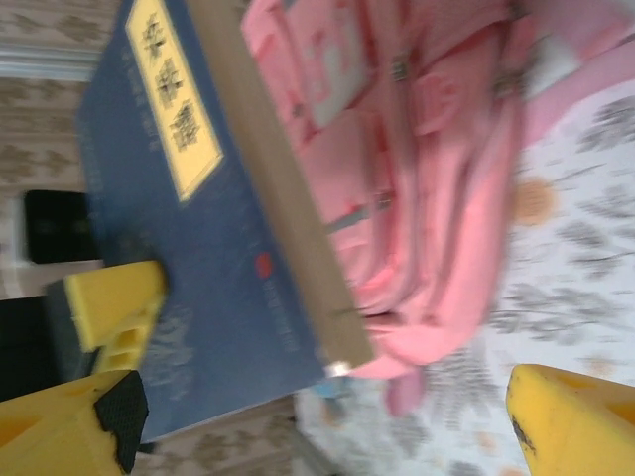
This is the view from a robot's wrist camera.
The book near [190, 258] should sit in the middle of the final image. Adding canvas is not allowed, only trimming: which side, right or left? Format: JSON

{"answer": "right"}

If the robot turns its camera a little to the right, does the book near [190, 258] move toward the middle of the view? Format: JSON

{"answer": "no"}

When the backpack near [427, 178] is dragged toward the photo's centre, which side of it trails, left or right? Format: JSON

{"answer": "right"}

